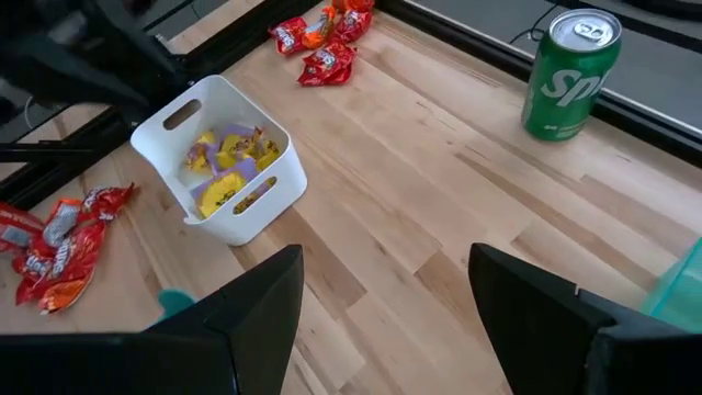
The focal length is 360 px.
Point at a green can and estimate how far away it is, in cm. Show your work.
Pixel: (570, 75)
Opposite edges: (535, 58), (601, 88)
Size in the image = √((601 - 535)² + (88 - 58)²) = 72 px
Real size ≈ 6.5 cm
Distance from the camera = focal length × real size / size in the image = 360 × 6.5 / 72 = 32.5 cm
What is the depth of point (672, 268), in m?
0.289
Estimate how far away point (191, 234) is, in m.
0.442
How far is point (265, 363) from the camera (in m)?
0.075
